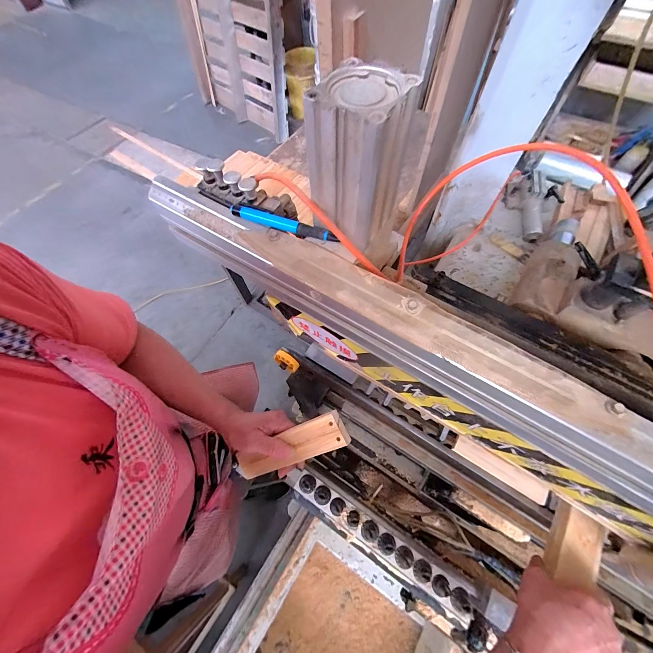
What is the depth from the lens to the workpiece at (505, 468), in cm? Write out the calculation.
Edges: (456, 440), (548, 497)
Actual size across the view: about 15.5 cm
Size in the image = sqrt((548 - 456)^2 + (497 - 440)^2) = 108 px
Focal length: about 290 px
Depth = focal length * actual size / size in the image = 290 * 15.5 / 108 = 41.6 cm
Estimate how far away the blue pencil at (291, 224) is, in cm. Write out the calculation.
Edges: (230, 208), (339, 241)
Actual size across the view: about 11.8 cm
Size in the image = sqrt((339 - 230)^2 + (241 - 208)^2) = 114 px
Depth = focal length * actual size / size in the image = 290 * 11.8 / 114 = 30.0 cm
